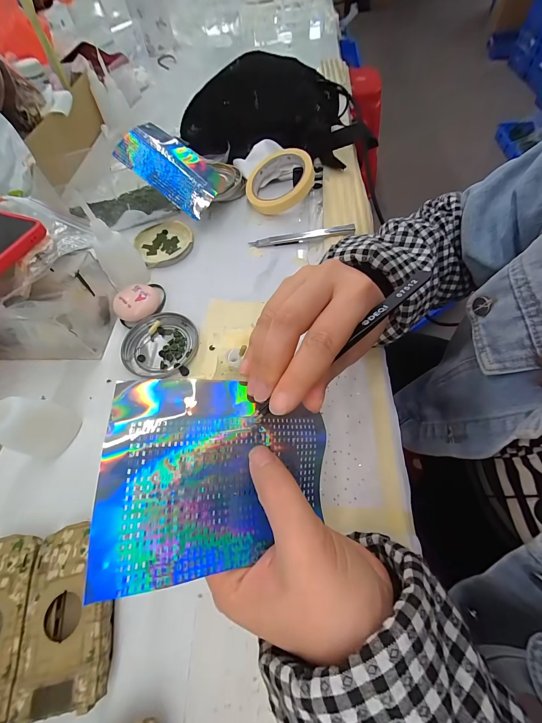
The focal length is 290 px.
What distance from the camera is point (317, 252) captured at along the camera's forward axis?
36.8cm

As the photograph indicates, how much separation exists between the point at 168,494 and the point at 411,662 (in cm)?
12.0

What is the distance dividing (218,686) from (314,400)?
19.5cm

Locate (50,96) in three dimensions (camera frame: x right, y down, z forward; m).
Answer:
(-0.355, -0.426, 0.462)

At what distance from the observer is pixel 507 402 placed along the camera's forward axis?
233mm

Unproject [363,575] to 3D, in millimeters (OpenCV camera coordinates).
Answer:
(42, 96, 129)

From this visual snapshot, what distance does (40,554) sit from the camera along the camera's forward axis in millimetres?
205

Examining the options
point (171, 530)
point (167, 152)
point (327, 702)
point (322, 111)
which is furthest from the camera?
point (322, 111)

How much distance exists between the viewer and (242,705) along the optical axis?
0.177 metres

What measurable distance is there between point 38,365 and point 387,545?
1.195 ft

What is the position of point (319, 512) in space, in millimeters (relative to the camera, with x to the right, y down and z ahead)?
(27, 86, 164)

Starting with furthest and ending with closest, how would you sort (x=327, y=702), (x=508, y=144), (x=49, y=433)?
1. (x=508, y=144)
2. (x=49, y=433)
3. (x=327, y=702)

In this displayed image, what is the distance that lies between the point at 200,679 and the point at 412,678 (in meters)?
0.152

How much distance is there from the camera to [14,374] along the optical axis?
30.8cm

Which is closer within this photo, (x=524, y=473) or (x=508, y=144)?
(x=524, y=473)

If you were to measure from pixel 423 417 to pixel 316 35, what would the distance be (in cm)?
135.1

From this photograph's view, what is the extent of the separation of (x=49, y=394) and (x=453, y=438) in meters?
0.412

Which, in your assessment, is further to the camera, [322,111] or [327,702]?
[322,111]

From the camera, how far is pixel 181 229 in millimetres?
401

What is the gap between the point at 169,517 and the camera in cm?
14.2

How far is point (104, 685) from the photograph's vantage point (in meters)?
0.172

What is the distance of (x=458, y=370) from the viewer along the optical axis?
28.4cm

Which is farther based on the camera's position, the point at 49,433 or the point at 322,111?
the point at 322,111
